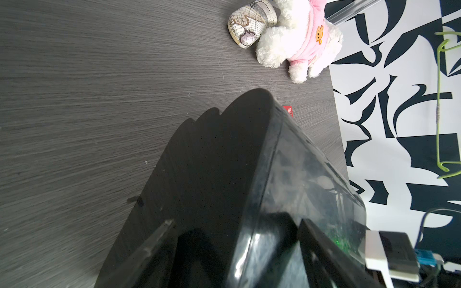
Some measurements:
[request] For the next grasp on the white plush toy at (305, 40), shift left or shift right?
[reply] Right
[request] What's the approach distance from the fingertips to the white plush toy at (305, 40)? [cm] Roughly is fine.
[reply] 38 cm
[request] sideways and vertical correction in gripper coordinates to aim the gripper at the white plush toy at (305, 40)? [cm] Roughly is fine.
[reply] 17 cm to the right, 11 cm up
